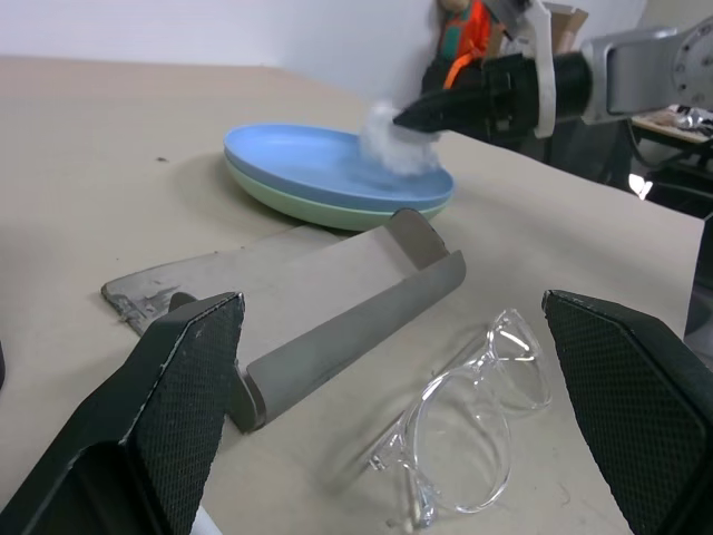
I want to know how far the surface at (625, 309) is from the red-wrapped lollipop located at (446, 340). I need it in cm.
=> can't see any red-wrapped lollipop
depth check: the surface at (394, 497) beyond the surface at (286, 144)? True or false?
=> false
Say how far the surface at (211, 343) is from the surface at (55, 334). I need it in cm.
=> 12.3 centimetres
